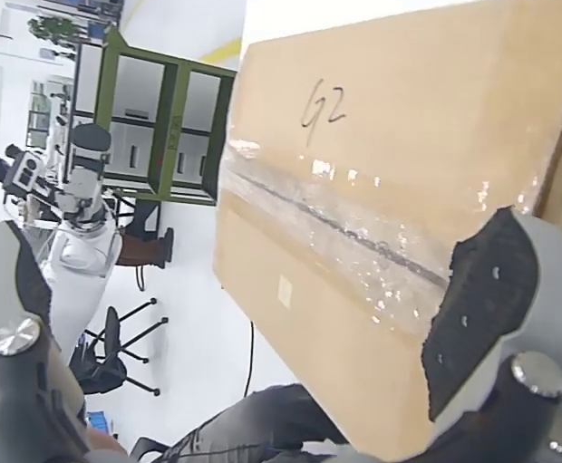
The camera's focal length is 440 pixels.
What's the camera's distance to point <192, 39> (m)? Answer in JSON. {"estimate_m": 3.033}
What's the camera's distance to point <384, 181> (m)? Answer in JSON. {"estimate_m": 0.231}
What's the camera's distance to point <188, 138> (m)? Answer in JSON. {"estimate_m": 2.109}
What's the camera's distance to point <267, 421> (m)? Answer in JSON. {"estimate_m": 1.046}
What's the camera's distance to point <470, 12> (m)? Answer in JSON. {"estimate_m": 0.190}
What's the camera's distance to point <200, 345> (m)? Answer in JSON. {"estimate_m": 2.699}
